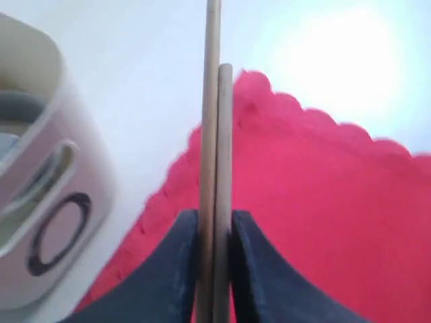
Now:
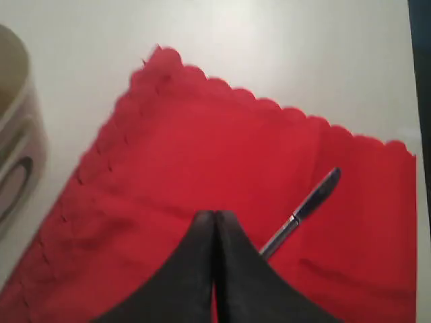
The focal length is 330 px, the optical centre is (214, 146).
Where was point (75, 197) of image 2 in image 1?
[133, 246]
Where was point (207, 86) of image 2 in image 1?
[303, 119]
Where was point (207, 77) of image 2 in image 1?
[304, 109]
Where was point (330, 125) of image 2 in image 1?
out of view
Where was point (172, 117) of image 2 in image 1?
[256, 156]
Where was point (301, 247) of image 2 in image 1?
out of view
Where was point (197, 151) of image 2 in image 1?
[285, 200]
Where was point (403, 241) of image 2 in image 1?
out of view
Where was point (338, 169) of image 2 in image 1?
out of view
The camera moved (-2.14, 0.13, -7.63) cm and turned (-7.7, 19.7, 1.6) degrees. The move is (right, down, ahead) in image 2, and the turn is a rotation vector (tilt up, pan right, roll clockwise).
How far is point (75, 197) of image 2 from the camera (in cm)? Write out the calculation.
In image 1: (133, 246)
Lens distortion: small
Corrected for the turn = (133, 246) rotated by (7.7, -19.7, -1.6) degrees = (4, 215)
Parallax in x = 4 - 75 = -71 px
Pixels from centre = 4 - 214 = -210 px
Depth = (focal length * move right - pixels from centre * move ahead) / parallax = (330 * (-2.14) - (-210) * (-7.63)) / (-71) = (-706.2 - 1602.3) / (-71) = -2308.5 / (-71) = 32.5 cm
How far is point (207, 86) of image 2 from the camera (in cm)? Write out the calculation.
In image 1: (303, 119)
Lens distortion: small
Corrected for the turn = (303, 119) rotated by (7.7, -19.7, -1.6) degrees = (186, 74)
Parallax in x = 186 - 207 = -21 px
Pixels from centre = 186 - 214 = -28 px
Depth = (focal length * move right - pixels from centre * move ahead) / parallax = (330 * (-2.14) - (-28) * (-7.63)) / (-21) = (-706.2 - 213.64) / (-21) = -919.84 / (-21) = 43.8 cm
